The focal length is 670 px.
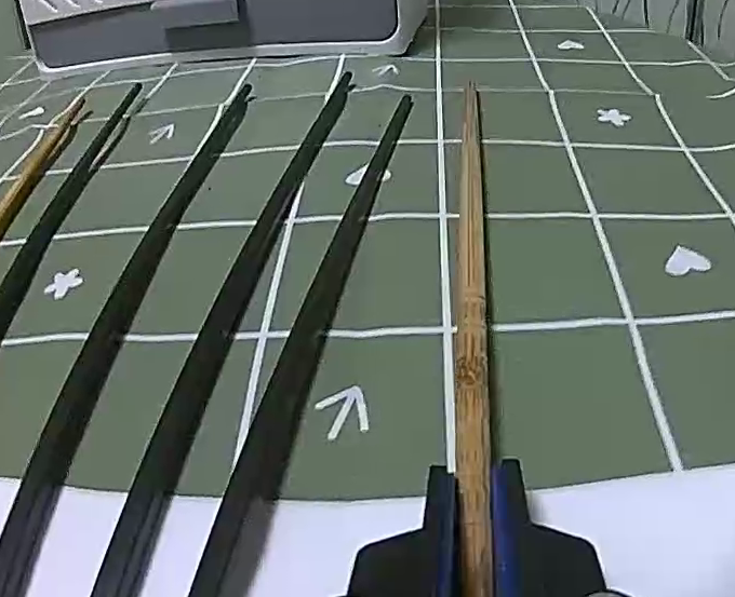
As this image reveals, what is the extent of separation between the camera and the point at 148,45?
346mm

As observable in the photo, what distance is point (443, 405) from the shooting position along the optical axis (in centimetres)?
15.0

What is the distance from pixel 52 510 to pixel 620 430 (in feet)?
0.432

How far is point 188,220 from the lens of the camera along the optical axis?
0.217 metres

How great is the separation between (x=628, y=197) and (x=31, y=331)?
197 mm

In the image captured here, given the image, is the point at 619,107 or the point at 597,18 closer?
the point at 619,107

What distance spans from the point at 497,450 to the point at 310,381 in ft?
0.160

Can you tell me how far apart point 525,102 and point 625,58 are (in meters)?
0.089

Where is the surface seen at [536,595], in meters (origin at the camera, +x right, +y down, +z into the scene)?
(0.022, 0.041, 0.083)

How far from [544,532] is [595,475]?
0.037m

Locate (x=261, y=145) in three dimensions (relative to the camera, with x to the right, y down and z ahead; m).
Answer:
(-0.042, -0.060, 0.254)

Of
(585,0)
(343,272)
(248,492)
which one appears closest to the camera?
(248,492)

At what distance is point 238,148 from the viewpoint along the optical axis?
0.255 meters

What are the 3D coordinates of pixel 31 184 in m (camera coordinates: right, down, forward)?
(-0.143, -0.049, 0.252)

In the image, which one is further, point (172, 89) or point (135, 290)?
point (172, 89)

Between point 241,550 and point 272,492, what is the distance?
0.050 ft

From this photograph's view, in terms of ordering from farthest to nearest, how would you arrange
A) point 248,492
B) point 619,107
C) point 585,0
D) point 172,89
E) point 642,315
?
1. point 585,0
2. point 172,89
3. point 619,107
4. point 642,315
5. point 248,492

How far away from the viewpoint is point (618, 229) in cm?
19.5

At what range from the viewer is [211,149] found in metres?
0.256

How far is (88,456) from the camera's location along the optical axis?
14.8cm

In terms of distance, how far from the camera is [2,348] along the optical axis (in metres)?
0.181

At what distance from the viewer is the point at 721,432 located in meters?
0.132

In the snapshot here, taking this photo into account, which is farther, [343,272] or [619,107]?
[619,107]
